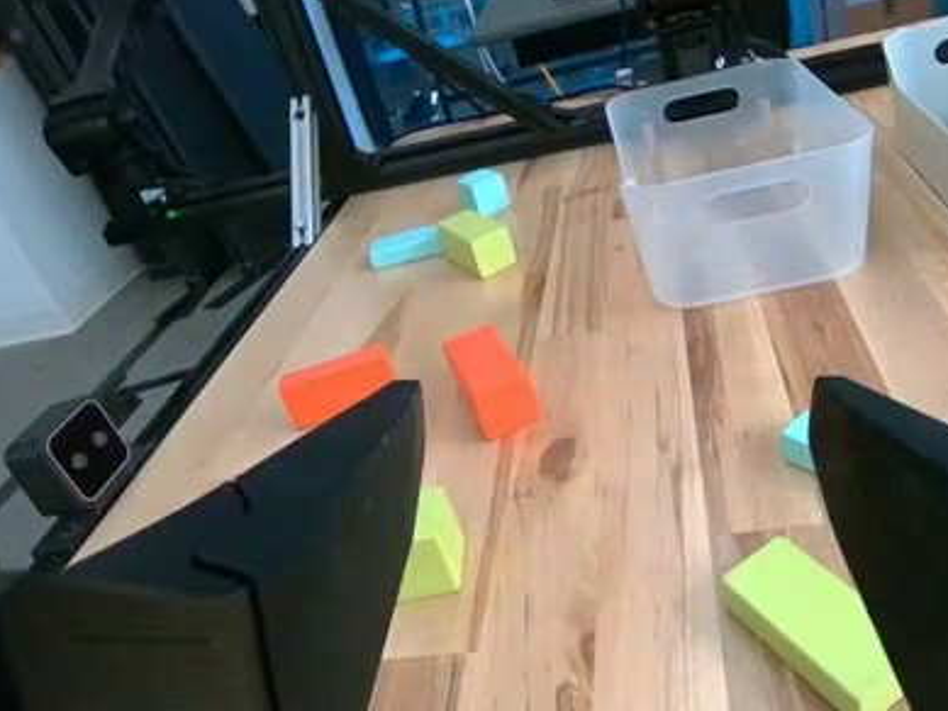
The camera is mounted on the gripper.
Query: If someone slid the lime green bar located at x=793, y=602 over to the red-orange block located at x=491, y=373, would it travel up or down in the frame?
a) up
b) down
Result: a)
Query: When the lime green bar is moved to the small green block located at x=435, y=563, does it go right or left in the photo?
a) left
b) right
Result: a)
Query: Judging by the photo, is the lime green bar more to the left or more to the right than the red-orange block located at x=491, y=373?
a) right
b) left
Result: a)
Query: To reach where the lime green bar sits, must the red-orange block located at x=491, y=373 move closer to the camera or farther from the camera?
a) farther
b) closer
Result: b)
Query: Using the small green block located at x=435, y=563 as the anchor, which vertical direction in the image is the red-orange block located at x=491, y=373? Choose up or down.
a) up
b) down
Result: a)
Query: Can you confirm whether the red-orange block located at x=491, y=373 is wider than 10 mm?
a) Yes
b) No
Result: a)
